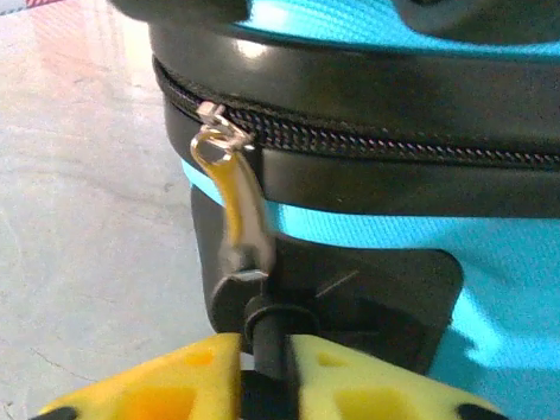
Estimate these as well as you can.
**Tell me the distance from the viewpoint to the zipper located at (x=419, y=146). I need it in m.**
roughly 0.085 m

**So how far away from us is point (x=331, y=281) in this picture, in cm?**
roughly 10.9 cm

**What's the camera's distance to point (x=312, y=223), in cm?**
roughly 9.6 cm

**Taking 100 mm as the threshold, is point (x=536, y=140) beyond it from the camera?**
no

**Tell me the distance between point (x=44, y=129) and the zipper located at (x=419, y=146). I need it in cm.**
roughly 30.8 cm

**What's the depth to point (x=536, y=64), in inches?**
roughly 3.0 in

